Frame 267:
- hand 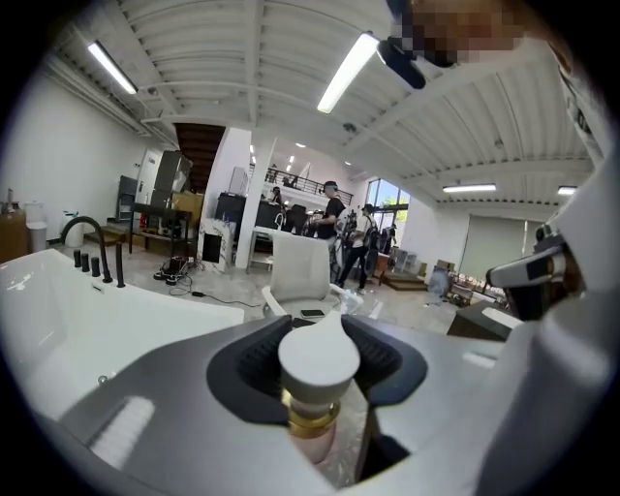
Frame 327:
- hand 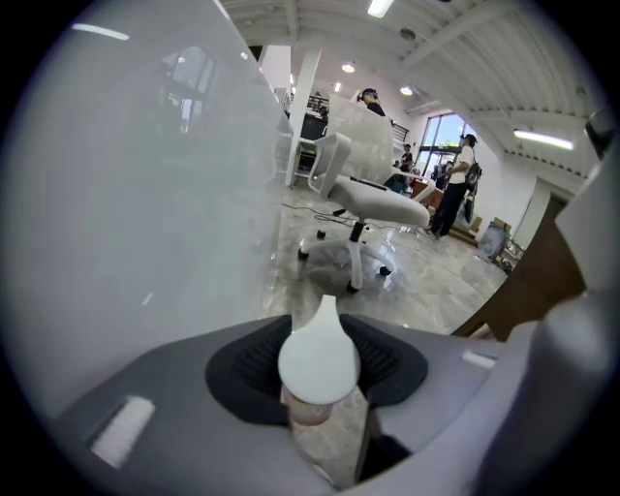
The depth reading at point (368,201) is 41 cm.
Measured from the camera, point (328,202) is 194 cm away.
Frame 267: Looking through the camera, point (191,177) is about 299 cm away.
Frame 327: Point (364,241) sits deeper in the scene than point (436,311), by 52 cm.
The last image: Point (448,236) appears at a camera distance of 234 cm.
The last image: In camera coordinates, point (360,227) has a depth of 73 cm.
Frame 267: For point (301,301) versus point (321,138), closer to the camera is point (301,301).
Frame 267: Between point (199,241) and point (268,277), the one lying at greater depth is point (268,277).
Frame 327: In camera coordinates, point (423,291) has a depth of 75 cm.
